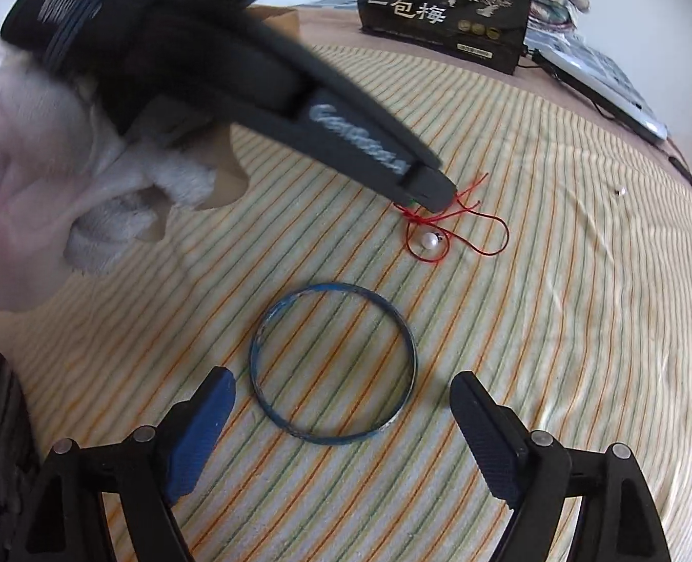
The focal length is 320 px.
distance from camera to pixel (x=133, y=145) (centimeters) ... 7.3
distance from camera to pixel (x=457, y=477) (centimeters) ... 10.0
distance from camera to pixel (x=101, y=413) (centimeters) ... 10.9
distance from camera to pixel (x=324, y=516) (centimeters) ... 9.4
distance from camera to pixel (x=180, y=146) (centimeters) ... 8.1
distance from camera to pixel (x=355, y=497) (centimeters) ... 9.8
